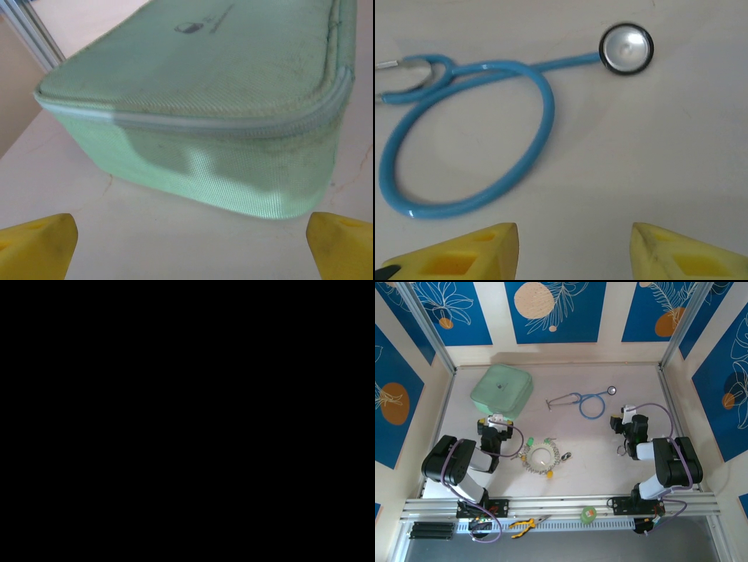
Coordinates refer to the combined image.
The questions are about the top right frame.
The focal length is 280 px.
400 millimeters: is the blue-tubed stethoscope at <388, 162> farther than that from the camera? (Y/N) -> N.
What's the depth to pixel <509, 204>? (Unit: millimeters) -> ~174 millimeters.
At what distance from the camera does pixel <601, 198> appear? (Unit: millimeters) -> ~168 millimeters.
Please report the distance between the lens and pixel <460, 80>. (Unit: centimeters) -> ~25.6 centimeters.
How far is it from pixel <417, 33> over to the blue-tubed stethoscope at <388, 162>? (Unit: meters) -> ~0.188 meters.
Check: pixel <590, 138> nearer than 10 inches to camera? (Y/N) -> Y.
